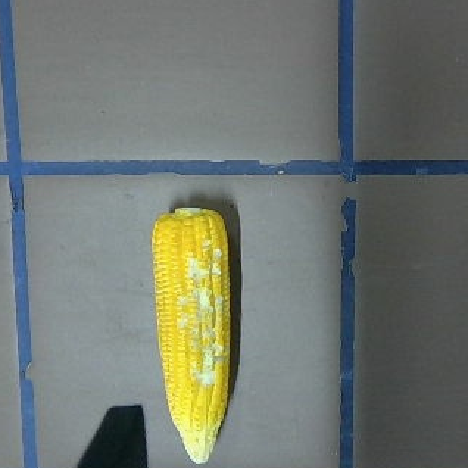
**Find the true width of the corn. (in centimetres) Number only.**
4.8

**What's the real length of the corn, longest dimension in centimetres? Number only.**
18.3

**Depth reading at the corn in centimetres? Number only.**
44.9

